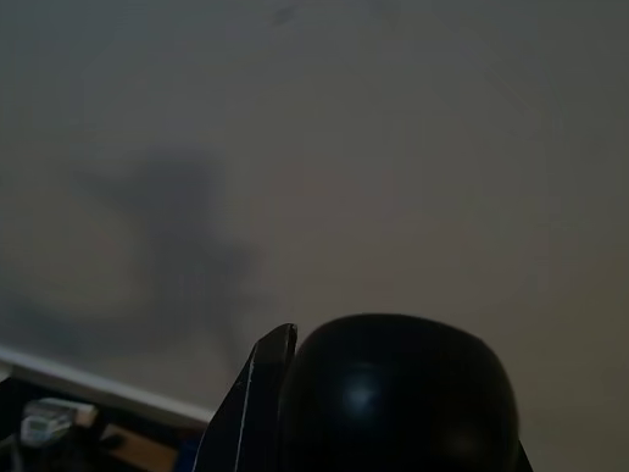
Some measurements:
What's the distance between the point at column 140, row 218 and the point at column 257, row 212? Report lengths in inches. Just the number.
4.3
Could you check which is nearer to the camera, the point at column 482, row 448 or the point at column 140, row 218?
point at column 482, row 448
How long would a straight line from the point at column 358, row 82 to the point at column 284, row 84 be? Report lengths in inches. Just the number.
1.6
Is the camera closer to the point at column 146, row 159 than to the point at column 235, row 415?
nope
